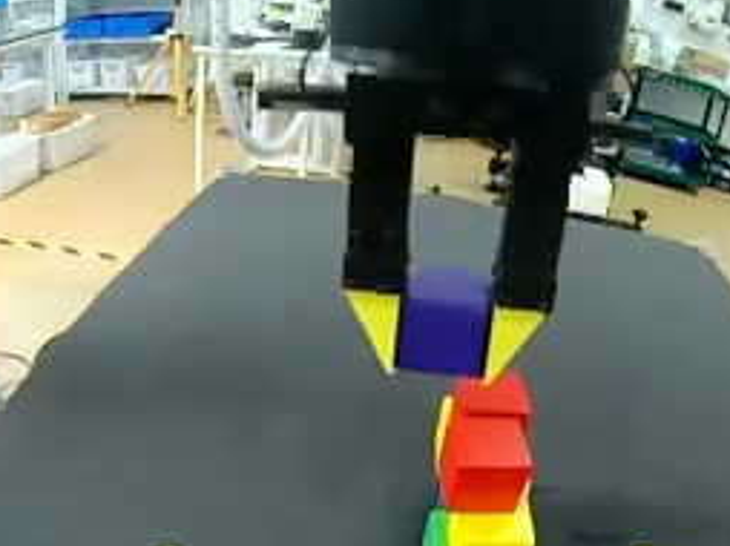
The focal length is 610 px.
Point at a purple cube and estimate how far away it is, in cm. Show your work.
Pixel: (446, 317)
Endpoints: (439, 375), (451, 269)
Apparent span = √((451 - 439)² + (375 - 269)²) = 107 px
Real span ≈ 4.0 cm
Distance from the camera = focal length × real span / apparent span = 610 × 4.0 / 107 = 22.8 cm
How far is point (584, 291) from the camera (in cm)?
63.0
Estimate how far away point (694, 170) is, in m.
3.981
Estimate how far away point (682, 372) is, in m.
0.525
